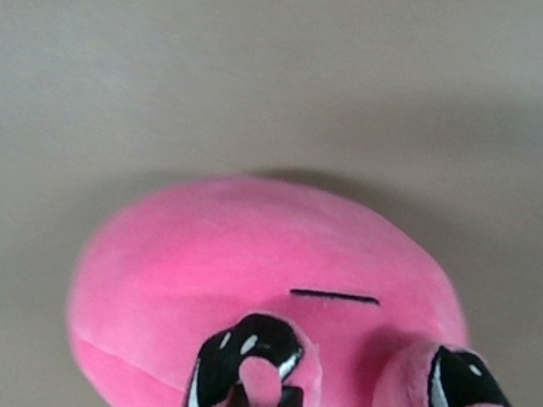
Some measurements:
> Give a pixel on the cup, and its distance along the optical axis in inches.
I don't see the cup anywhere in the frame.
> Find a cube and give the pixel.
There isn't a cube in this view.
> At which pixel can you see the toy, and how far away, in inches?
column 239, row 264, 8.6 inches
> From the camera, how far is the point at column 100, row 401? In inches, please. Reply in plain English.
I'd say 14.3 inches.
